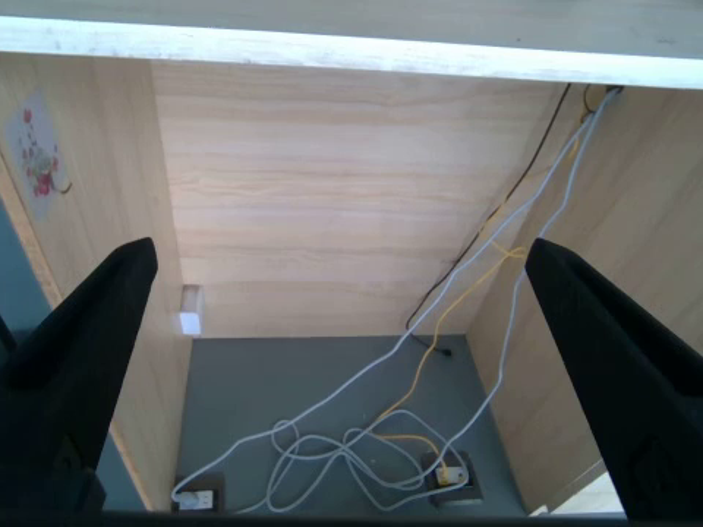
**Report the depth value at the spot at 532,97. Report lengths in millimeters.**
approximately 883 mm

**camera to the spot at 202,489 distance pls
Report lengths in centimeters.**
approximately 100.0 cm

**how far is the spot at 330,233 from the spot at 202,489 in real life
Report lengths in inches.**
approximately 23.5 in

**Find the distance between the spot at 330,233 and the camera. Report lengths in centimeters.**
approximately 103.8 cm

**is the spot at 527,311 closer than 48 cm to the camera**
no

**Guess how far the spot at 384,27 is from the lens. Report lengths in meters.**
approximately 0.294 m

